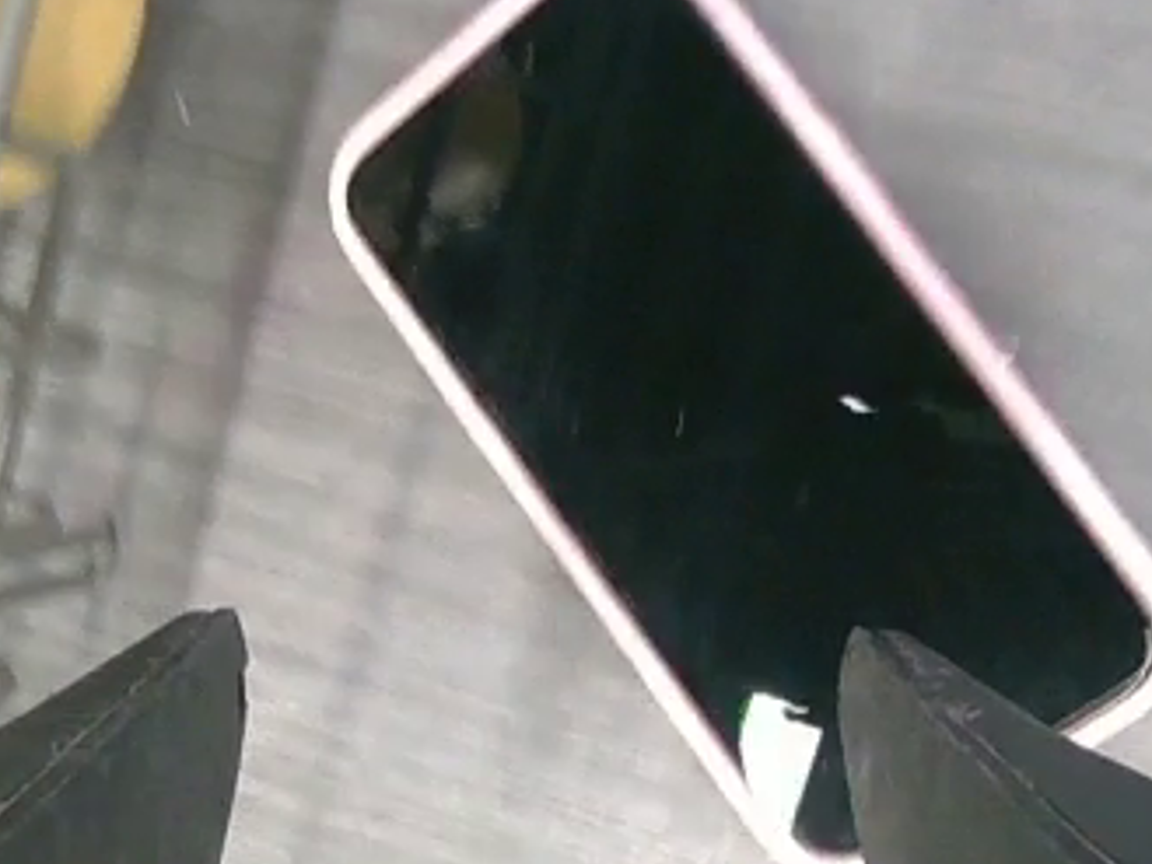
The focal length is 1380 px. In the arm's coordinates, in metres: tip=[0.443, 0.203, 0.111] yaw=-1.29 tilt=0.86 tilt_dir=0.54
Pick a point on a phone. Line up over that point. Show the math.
Phone: pixel (747, 411)
Going straight down, the gripper lands at: (684, 575)
Error right in the picture ≈ 0.010 m
Error up in the picture ≈ 0.027 m
Picture right, in the arm's axes = (cos(yaw), sin(yaw)) = (cos(-1.29), sin(-1.29)) = (0.277, -0.961)
Picture up, in the arm's axes = (-sin(yaw), cos(yaw)) = (0.961, 0.277)
Move = error right × picture right + error up × picture up = 0.010 × (0.277, -0.961) + 0.027 × (0.961, 0.277) = (0.029, -0.002) m
Goal = tip + move = (0.443, 0.203) + (0.029, -0.002) = (0.472, 0.201) m
Length of the move = √(0.029² + (-0.002)²) = 0.029 m
Lined up to begin with (within 0.02 m)? 0.029 ≥ 0.02, so no
